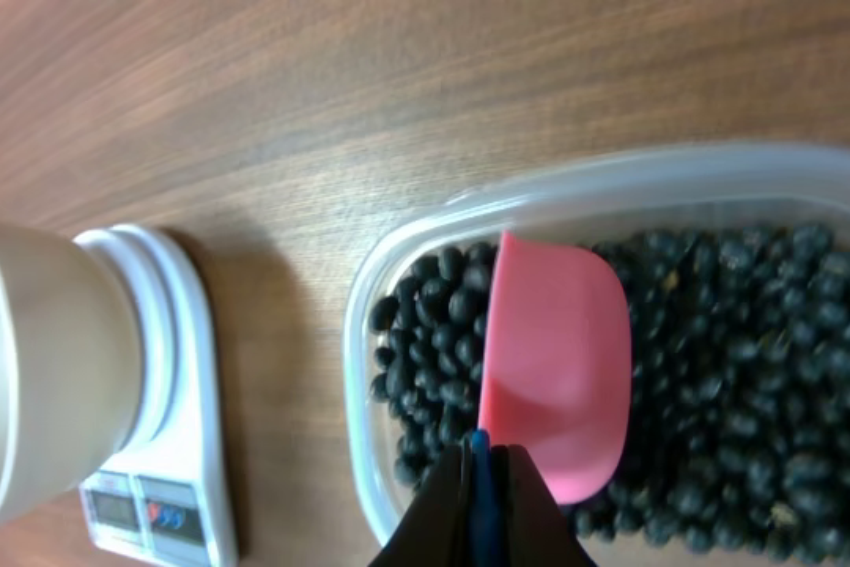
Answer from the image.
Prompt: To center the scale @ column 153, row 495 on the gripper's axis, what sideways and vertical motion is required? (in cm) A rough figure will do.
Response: left: 21, down: 18

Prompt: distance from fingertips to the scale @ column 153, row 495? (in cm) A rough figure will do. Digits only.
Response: 32

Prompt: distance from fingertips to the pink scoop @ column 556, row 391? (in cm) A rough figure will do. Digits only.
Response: 3

